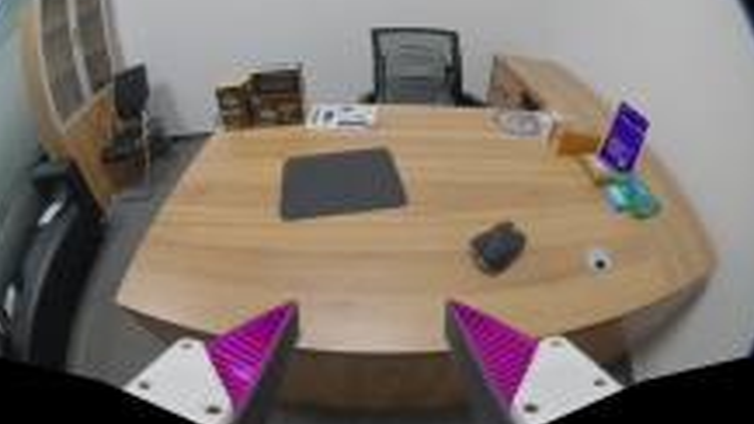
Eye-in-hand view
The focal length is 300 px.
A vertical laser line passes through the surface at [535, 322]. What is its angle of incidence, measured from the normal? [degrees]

0°

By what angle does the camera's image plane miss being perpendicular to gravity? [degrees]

45°

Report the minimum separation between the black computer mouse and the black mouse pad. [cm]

16.4 centimetres

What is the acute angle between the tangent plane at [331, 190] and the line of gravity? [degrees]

89°

